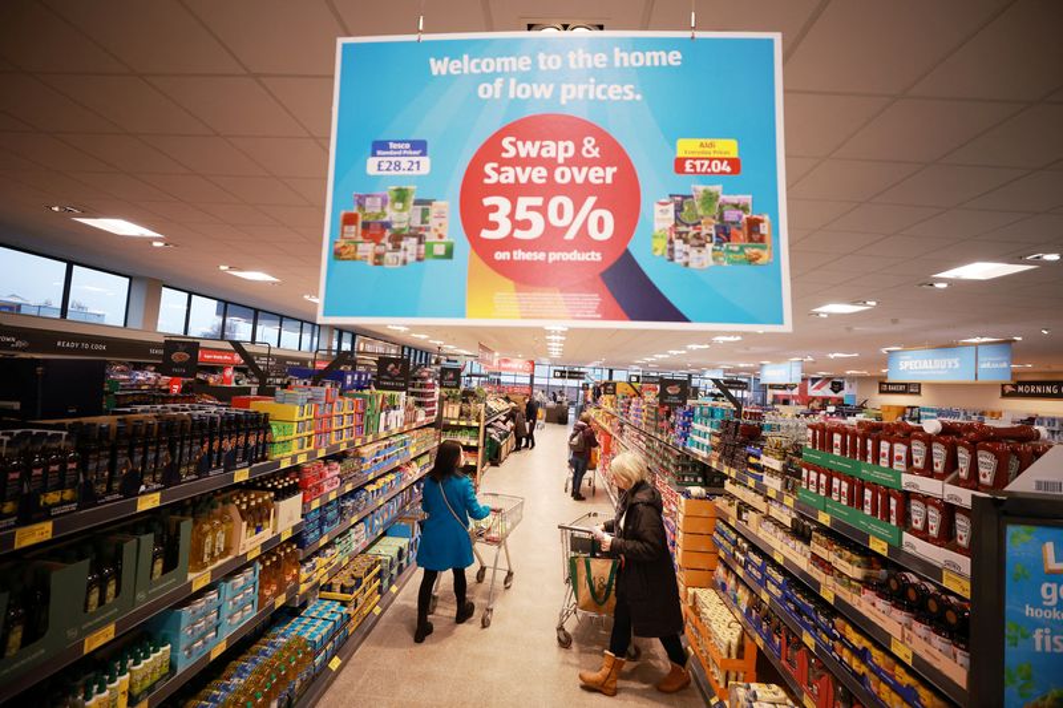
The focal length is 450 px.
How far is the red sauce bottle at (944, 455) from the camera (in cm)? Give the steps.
Edge pixels: (943, 436), (943, 480)
True size ≈ 18.1 cm
Size in pixels = 480 − 436 = 44 px
Distance from the camera = focal length × true size / size in pixels = 450 × 18.1 / 44 = 185.1 cm
